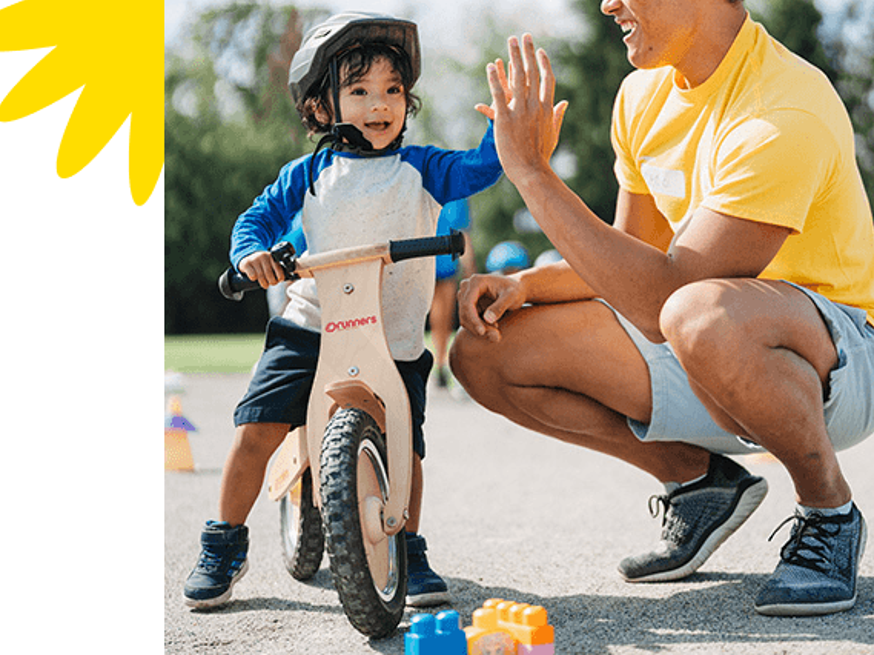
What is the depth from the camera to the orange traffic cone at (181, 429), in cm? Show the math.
Edges: (178, 395), (176, 471)
Physical span across the line of sight ≈ 29.7 cm
Span in the image = √((178 − 176)² + (471 − 395)²) = 76 px
Focal length ≈ 1150 px
Depth = focal length × physical span / span in the image = 1150 × 29.7 / 76 = 449.4 cm
